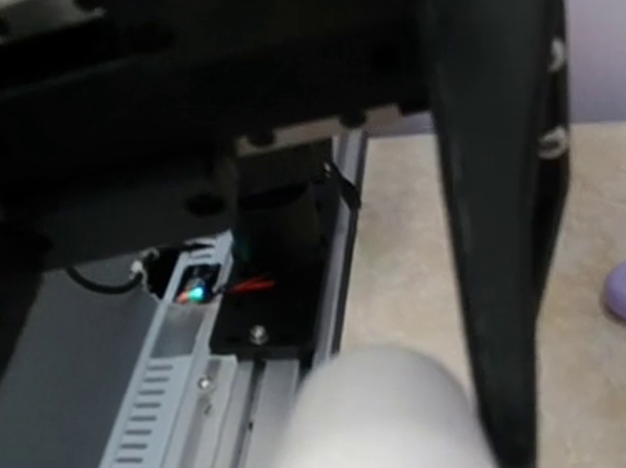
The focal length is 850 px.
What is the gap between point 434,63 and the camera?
0.11 m

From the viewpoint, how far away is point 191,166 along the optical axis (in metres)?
0.16

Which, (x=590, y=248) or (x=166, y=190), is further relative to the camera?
(x=590, y=248)

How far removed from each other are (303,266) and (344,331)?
6.5 cm

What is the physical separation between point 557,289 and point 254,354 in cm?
20.3

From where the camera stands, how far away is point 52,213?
16.8 cm

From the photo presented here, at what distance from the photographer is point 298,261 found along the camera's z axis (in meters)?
0.59

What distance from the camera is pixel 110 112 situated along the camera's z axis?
15.3 centimetres

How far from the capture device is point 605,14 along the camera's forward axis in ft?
2.27

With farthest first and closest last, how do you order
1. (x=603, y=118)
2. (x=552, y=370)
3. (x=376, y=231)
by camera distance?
(x=603, y=118) > (x=376, y=231) > (x=552, y=370)

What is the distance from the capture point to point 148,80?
0.477 feet

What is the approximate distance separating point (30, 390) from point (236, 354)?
14.3 centimetres

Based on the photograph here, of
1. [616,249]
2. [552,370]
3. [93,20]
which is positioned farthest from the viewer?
[616,249]

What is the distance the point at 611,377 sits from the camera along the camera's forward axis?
0.48 meters

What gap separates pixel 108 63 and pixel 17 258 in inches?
1.99

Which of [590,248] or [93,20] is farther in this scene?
[590,248]

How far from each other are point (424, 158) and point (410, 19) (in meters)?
0.57

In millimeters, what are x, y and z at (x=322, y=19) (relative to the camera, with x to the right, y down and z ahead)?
(1, -35, 135)

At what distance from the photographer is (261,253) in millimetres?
584

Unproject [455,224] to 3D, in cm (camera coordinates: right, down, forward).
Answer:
(1.8, -0.1, 10.8)

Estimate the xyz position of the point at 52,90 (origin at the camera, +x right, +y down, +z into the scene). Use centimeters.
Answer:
(-4.7, -2.6, 14.8)

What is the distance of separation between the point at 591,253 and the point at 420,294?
124 millimetres

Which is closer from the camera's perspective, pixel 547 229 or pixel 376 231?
pixel 547 229
